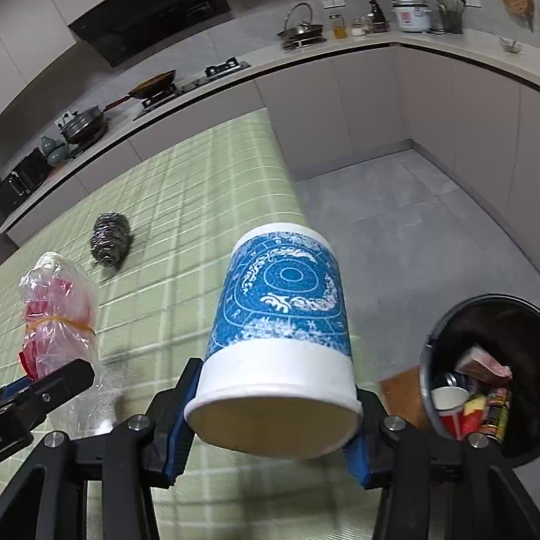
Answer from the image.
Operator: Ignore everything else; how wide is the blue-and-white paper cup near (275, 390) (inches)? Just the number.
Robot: 1.9
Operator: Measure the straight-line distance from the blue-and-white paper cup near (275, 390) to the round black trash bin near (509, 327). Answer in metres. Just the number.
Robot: 0.466
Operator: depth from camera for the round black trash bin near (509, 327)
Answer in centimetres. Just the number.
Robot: 34.1
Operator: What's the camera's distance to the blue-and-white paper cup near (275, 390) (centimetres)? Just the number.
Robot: 7.0
